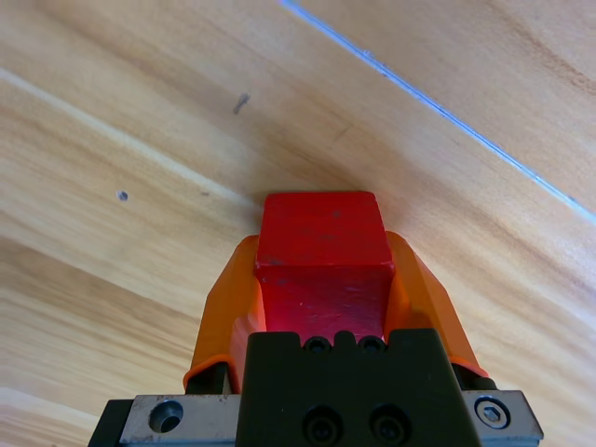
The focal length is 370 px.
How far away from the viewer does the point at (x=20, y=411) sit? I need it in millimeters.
257 mm
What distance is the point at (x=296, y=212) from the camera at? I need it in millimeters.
126 mm
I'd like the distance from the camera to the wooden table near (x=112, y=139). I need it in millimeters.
132 mm
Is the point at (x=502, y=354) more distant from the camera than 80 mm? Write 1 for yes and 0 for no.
1
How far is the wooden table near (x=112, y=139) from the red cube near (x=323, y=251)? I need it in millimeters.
87 mm
